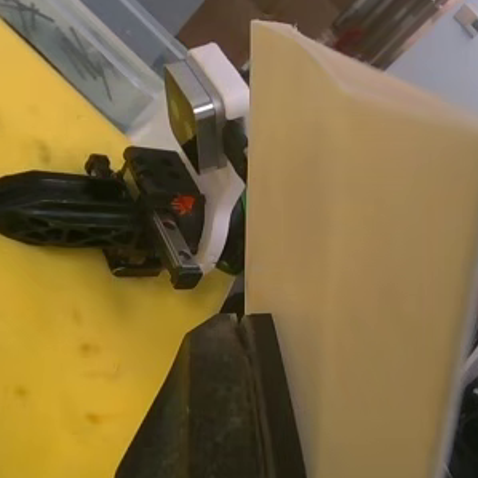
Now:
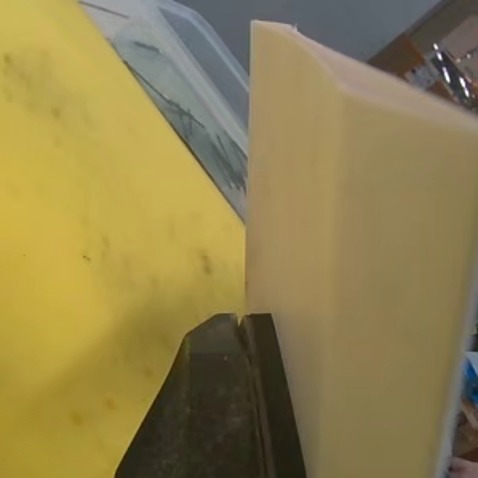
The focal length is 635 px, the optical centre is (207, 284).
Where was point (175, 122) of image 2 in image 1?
[11, 18]
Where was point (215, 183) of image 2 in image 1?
[65, 75]
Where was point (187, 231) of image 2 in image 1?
[22, 123]
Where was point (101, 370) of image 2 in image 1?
out of view
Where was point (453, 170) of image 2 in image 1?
on the gripper
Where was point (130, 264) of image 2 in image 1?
out of view
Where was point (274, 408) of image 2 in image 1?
on the gripper
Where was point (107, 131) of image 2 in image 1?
out of view
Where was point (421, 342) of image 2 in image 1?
on the gripper
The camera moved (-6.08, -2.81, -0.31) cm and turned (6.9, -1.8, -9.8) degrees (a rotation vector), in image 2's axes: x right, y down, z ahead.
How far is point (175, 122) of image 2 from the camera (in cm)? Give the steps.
In image 1: (11, 18)
Lens distortion: small
Without the rotation = (11, 18) rotated by (-6.9, 1.8, 9.8) degrees = (80, 80)
Parallax in x = 80 − 175 = -95 px
Pixels from centre = 80 − 207 = -127 px
Depth = (focal length × move right − pixels from centre × move ahead) / parallax = (635 × (-6.08) − (-127) × (-0.31)) / (-95) = (-3860.8 − 39.37) / (-95) = -3900.17 / (-95) = 41.1 cm
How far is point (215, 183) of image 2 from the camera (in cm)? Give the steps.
In image 1: (65, 75)
Lens distortion: small
Without the rotation = (65, 75) rotated by (-6.9, 1.8, 9.8) degrees = (120, 139)
Parallax in x = 120 − 215 = -95 px
Pixels from centre = 120 − 207 = -87 px
Depth = (focal length × move right − pixels from centre × move ahead) / parallax = (635 × (-6.08) − (-87) × (-0.31)) / (-95) = (-3860.8 − 26.97) / (-95) = -3887.77 / (-95) = 40.9 cm
